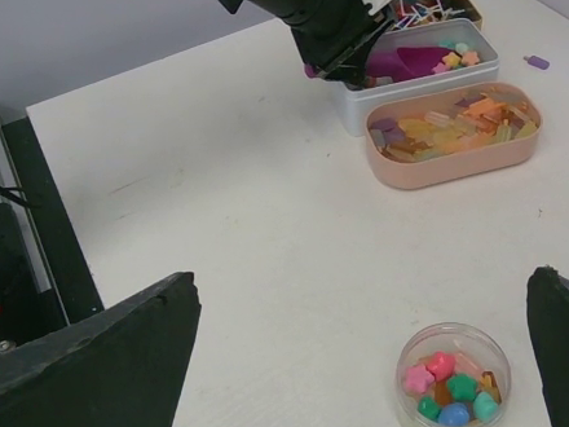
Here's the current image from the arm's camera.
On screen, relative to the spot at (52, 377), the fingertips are higher.
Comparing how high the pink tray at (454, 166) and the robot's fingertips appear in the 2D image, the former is higher.
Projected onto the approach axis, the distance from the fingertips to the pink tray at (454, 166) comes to 33 cm.
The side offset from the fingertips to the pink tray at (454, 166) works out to 9 cm to the right.
